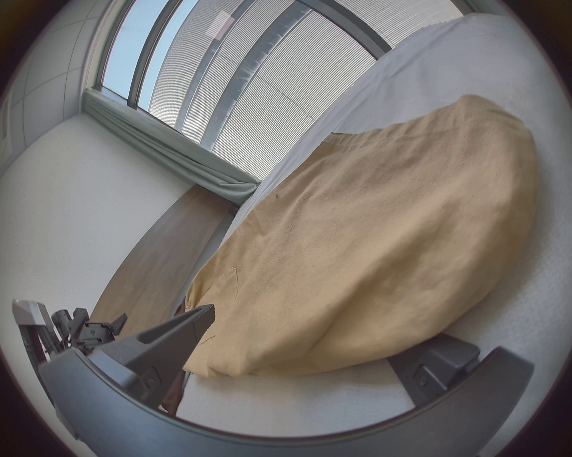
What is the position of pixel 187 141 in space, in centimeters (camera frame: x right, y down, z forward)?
(-75.7, -67.8, 97.3)

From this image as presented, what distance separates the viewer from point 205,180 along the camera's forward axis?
1.14 meters

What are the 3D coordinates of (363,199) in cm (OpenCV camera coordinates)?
(5.2, -2.0, 9.4)

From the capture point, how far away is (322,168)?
0.20 m

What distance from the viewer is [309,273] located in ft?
0.28

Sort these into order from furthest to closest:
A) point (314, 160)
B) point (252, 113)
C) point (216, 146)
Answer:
point (216, 146), point (252, 113), point (314, 160)

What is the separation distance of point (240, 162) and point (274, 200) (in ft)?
3.80

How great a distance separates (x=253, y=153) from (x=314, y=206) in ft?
3.92

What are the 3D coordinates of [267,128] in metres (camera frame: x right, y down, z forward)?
(-0.132, -0.752, 1.023)

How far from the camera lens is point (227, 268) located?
0.26m

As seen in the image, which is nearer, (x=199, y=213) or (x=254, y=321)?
(x=254, y=321)

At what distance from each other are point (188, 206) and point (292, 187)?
1.16 m

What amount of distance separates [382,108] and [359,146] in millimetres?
100

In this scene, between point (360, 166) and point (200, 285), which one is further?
point (200, 285)

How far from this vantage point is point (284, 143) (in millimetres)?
1068

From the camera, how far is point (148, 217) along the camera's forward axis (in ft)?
2.84

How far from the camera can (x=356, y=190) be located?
106 mm

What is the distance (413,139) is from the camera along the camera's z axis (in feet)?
0.25

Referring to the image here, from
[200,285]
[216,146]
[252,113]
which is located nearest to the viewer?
[200,285]

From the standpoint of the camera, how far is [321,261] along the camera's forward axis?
8.5cm

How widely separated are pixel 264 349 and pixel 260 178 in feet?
4.28

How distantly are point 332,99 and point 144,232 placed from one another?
61.36 inches

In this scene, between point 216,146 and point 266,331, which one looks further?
point 216,146
